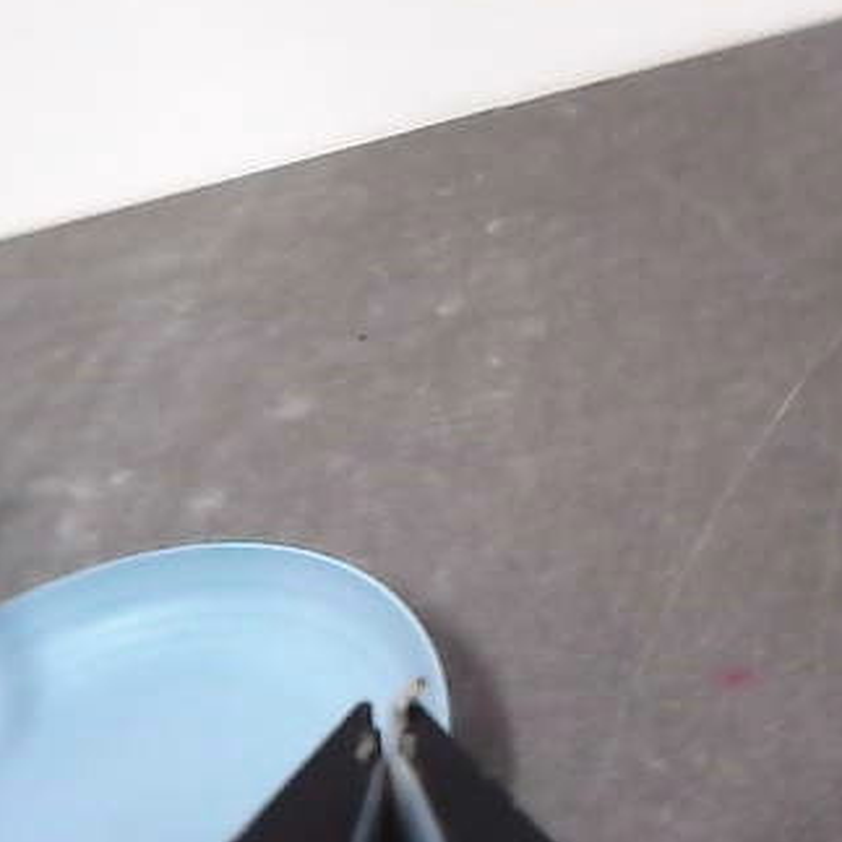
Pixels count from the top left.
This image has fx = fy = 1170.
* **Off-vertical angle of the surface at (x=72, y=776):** 90 degrees
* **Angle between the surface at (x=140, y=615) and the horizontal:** 40 degrees
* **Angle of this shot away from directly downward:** 61 degrees
